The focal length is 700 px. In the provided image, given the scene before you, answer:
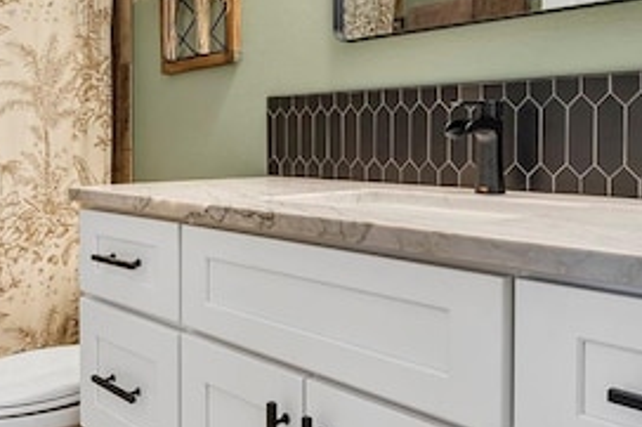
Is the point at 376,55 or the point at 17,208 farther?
the point at 17,208

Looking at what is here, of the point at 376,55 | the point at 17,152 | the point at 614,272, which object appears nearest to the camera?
the point at 614,272

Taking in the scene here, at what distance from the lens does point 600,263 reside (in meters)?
0.65

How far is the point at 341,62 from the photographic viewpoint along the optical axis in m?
1.68

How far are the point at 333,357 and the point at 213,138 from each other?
1271mm

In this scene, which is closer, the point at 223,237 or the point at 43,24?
the point at 223,237

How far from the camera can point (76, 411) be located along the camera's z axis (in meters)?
1.69

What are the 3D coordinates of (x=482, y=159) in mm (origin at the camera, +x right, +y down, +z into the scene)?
(298, -105, 1303)

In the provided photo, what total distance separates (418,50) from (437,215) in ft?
2.10

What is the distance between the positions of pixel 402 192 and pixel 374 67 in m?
0.36

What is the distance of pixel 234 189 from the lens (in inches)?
55.9

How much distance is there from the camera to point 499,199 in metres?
1.24

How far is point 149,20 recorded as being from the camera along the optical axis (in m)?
2.28

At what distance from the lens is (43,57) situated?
2.20 metres

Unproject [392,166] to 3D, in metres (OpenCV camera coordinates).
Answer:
(0.16, -0.11, 1.55)

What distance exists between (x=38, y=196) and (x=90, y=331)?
3.18ft

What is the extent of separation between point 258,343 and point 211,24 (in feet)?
4.09

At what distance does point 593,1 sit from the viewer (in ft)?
3.94

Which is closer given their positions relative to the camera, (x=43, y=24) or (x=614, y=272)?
(x=614, y=272)

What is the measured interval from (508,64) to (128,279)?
0.83m

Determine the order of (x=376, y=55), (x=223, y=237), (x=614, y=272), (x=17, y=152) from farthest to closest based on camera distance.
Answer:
1. (x=17, y=152)
2. (x=376, y=55)
3. (x=223, y=237)
4. (x=614, y=272)

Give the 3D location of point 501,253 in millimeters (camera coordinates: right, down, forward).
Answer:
(182, 38, 721)

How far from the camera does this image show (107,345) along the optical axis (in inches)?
54.4
